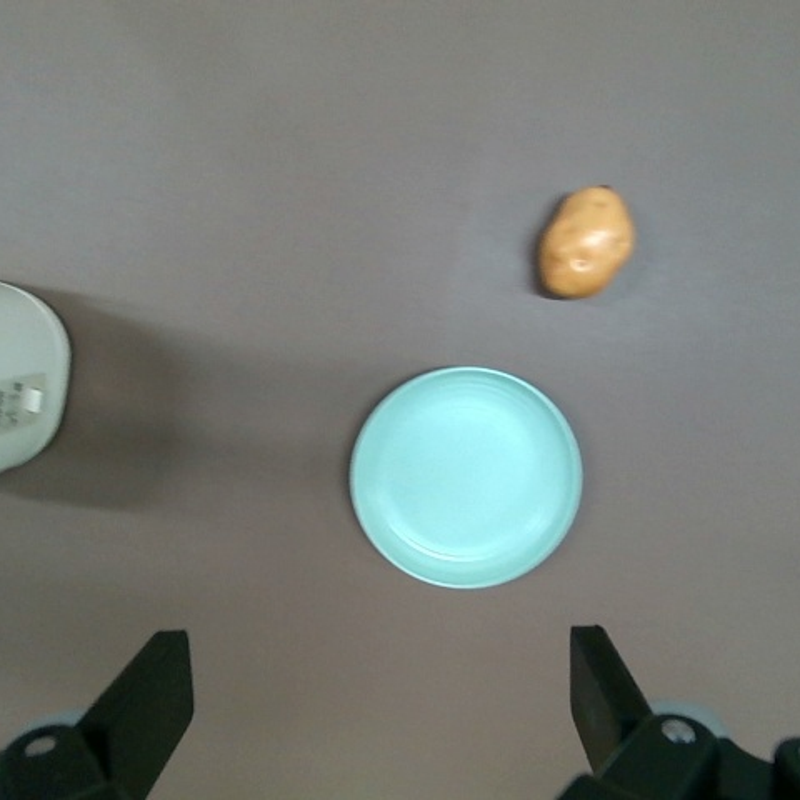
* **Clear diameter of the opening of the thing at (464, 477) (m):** 0.187 m
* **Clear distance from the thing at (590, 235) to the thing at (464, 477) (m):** 0.077 m
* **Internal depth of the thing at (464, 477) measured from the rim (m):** 0.013 m
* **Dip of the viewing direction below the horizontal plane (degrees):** 82°
